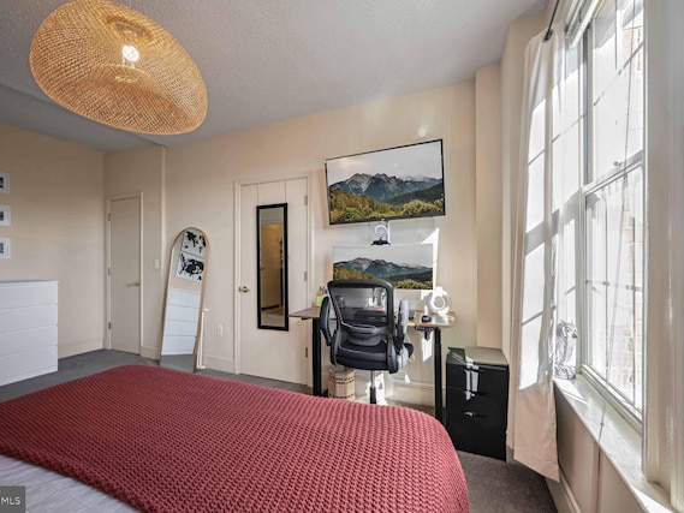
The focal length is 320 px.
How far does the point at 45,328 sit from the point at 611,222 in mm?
5032

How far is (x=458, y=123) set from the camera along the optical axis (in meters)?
2.82

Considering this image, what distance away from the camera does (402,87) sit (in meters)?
2.84

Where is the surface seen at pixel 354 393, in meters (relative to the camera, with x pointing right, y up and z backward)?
(0.10, -1.26, -2.96)

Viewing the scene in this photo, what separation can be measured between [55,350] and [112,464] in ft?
12.2

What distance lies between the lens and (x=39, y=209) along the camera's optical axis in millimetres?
3800

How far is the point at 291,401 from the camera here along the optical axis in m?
1.42

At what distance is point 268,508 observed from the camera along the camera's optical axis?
79 centimetres

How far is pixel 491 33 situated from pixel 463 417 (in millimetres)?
2603

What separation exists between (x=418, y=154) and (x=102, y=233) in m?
4.55

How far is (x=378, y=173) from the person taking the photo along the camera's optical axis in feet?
9.77

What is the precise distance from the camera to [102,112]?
151 centimetres

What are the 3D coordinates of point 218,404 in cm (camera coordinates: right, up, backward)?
(-54, -65, -137)

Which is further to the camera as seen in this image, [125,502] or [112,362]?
[112,362]

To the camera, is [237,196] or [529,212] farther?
[237,196]

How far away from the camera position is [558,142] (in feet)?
5.42

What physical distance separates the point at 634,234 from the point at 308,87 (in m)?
2.51

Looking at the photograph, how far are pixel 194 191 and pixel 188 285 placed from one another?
3.90 feet

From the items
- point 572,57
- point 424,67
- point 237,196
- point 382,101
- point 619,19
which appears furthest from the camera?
point 237,196

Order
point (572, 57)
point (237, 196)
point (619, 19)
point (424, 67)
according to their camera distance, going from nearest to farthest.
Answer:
point (619, 19) → point (572, 57) → point (424, 67) → point (237, 196)

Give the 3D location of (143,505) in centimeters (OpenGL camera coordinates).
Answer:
(-50, -63, -78)

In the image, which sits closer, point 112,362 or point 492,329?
point 492,329

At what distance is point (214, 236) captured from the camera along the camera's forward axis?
151 inches
